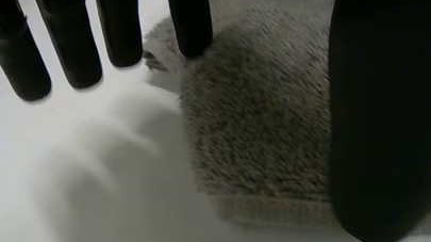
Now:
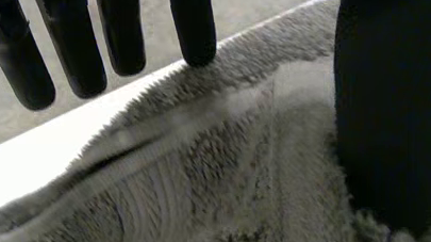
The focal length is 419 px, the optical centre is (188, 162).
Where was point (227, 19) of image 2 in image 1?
out of view
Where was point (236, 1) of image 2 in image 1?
out of view
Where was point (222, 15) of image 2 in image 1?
out of view
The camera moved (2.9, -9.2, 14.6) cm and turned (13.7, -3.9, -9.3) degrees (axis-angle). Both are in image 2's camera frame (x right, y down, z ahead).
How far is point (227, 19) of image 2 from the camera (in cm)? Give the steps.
Match in image 1: out of view, so can't triangulate
Depth ≈ 68.5 cm
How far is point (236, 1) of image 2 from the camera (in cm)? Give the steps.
Match in image 1: out of view, so can't triangulate
Depth ≈ 68.5 cm
